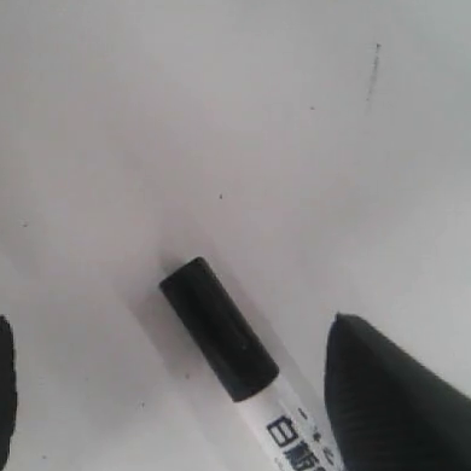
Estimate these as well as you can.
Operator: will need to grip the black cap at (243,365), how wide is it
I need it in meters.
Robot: 0.014 m
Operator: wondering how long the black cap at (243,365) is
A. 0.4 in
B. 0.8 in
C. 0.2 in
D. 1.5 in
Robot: D
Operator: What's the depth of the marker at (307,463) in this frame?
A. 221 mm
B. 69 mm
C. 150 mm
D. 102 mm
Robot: C
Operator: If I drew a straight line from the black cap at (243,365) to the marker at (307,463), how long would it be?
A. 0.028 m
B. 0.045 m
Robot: A
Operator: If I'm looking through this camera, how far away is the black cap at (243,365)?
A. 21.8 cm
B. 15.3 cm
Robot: B
